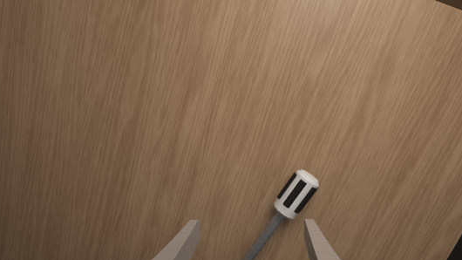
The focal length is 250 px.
Tell me the sideways distance I'd have to cover to line up with the screwdriver at (284, 208).
Options: 22 millimetres to the left | 22 millimetres to the right
22 millimetres to the right
How far ahead along the tool axis is the screwdriver at (284, 208) from the TCP?
Options: 73 millimetres | 43 millimetres
73 millimetres
